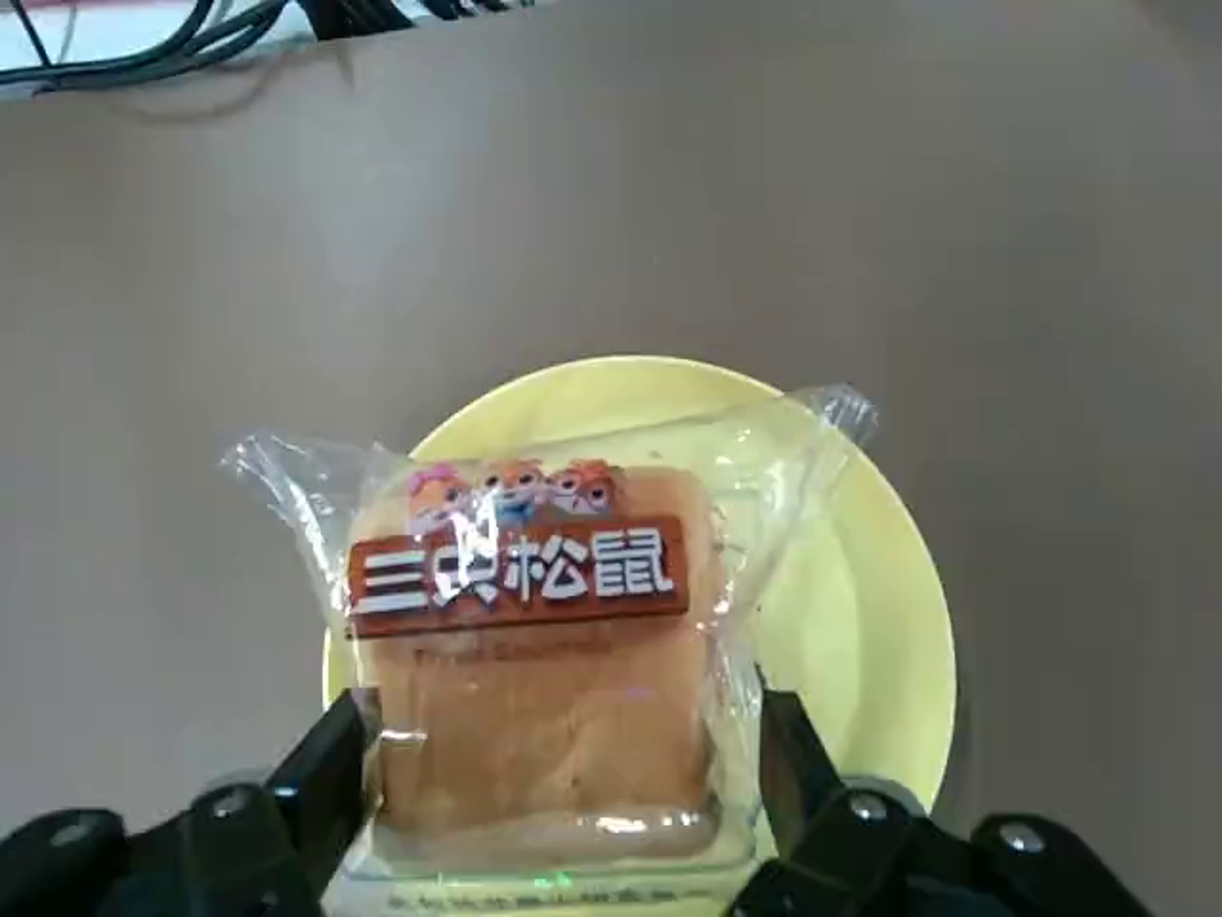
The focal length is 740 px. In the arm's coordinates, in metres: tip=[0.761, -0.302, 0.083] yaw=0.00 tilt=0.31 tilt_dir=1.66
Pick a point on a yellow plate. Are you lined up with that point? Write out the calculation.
Yellow plate: pixel (865, 597)
Where the gripper would land: (575, 709)
Error right in the image ~ 0.083 m
Error up in the image ~ 0.024 m
Image right, in the arm's axes = (cos(yaw), sin(yaw)) = (cos(0.00), sin(0.00)) = (1.000, 0.000)
Image up, in the arm's axes = (-sin(yaw), cos(yaw)) = (0.000, 1.000)
Move = error right * image right + error up * image up = 0.083 * (1.000, 0.000) + 0.024 * (0.000, 1.000) = (0.083, 0.024) m
Target = tip + move = (0.761, -0.302) + (0.083, 0.024) = (0.844, -0.278) m
Distance to move = sqrt(0.083**2 + 0.024**2) = 0.086 m
Lined up (within 0.02 m)? 0.086 >= 0.02, so no
